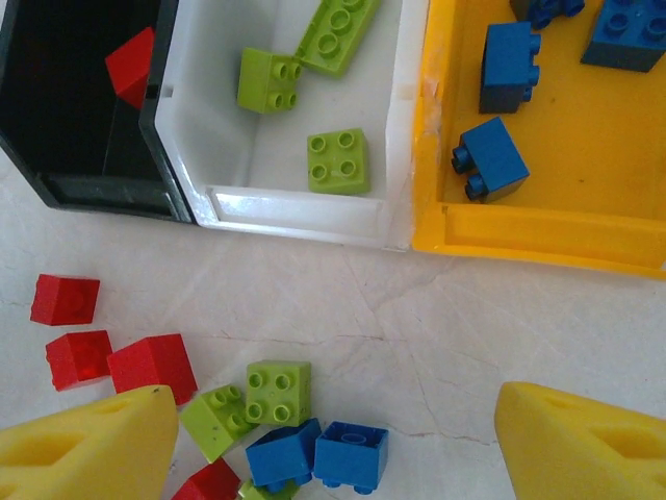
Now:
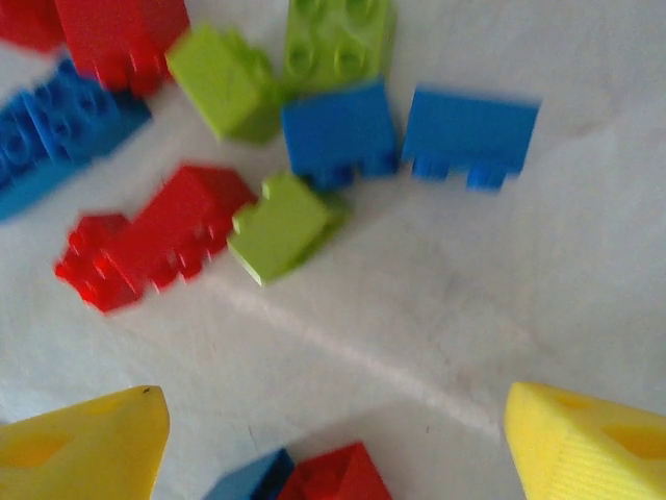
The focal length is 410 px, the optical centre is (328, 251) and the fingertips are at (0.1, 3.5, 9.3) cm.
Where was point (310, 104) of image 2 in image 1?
[262, 446]
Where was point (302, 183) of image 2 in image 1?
[261, 490]
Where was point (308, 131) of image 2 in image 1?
[262, 462]
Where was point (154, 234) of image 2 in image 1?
out of view
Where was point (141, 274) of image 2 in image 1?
out of view
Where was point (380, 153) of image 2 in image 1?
[302, 474]
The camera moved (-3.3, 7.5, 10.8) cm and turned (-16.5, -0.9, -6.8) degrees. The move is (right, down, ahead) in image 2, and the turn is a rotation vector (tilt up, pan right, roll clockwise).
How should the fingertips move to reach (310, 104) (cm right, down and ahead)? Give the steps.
Same point in image 1: (262, 446)
Lens distortion: small
With the camera's turn undone = (262, 446) rotated by (16.5, 0.9, 6.8) degrees = (260, 308)
Parallax in y = 308 - 104 = 204 px
Pixels from centre = 308 - 251 = 57 px
Depth = (focal length · move down - pixels from centre · move ahead) / parallax = (410 · 7.5 - 57 · 10.8) / 204 = (3075 - 615.6) / 204 = 2459.4 / 204 = 12.1 cm
Right of the camera = (x - centre x) · depth / focal length = (310 - 328) · 12.1 / 410 = -0.5 cm
Down from the camera = (y - centre y) · depth / focal length = (104 - 251) · 12.1 / 410 = -4.3 cm
From the fingertips = (right, down, depth) - fingertips = (-0.5, -4.3, 12.1) - (0.1, 3.5, 9.3) = (-0.6, -7.8, 2.8) cm
Between the fingers? no
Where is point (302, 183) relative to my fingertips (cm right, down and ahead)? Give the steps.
Same point in image 1: (261, 490)
Lens distortion: small
With the camera's turn undone = (261, 490) rotated by (16.5, 0.9, 6.8) degrees = (256, 343)
Parallax in y = 343 - 183 = 160 px
Pixels from centre = 343 - 251 = 92 px
Depth = (focal length · move down - pixels from centre · move ahead) / parallax = (410 · 7.5 - 92 · 10.8) / 160 = (3075 - 993.6) / 160 = 2081.4 / 160 = 13.0 cm
Right of the camera = (x - centre x) · depth / focal length = (302 - 328) · 13.0 / 410 = -0.8 cm
Down from the camera = (y - centre y) · depth / focal length = (183 - 251) · 13.0 / 410 = -2.2 cm
From the fingertips = (right, down, depth) - fingertips = (-0.8, -2.2, 13.0) - (0.1, 3.5, 9.3) = (-0.9, -5.7, 3.7) cm
Between the fingers? no
